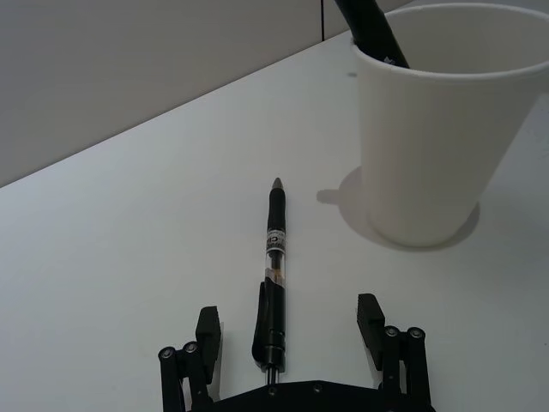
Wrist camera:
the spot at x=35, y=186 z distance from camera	29.4 centimeters
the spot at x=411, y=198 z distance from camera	18.1 centimeters
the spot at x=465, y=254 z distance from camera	21.0 centimeters
